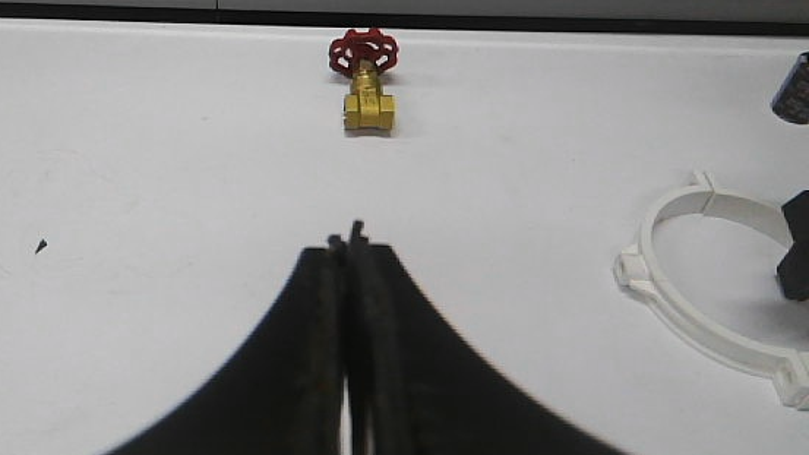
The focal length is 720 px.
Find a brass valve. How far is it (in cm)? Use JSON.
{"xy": [362, 54], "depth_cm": 52.8}
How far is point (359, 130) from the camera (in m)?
0.508
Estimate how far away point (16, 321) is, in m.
0.379
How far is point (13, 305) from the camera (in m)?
0.386
